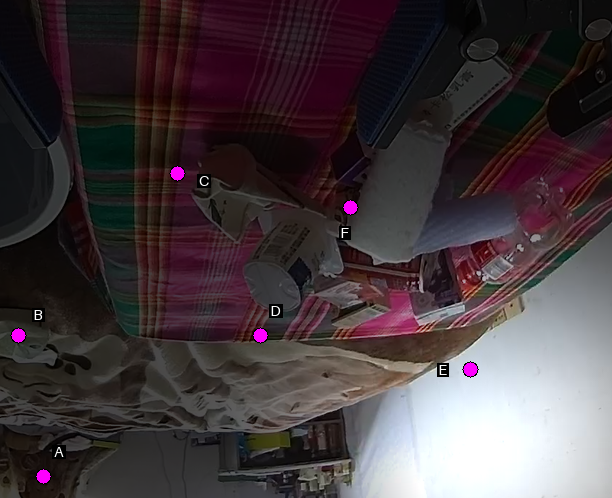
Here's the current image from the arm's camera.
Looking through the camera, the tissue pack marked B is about 0.579 meters away.
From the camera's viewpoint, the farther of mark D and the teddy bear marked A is the teddy bear marked A.
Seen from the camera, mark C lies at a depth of 0.295 meters.
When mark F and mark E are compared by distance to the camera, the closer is mark F.
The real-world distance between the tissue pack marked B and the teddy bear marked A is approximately 2.110 meters.
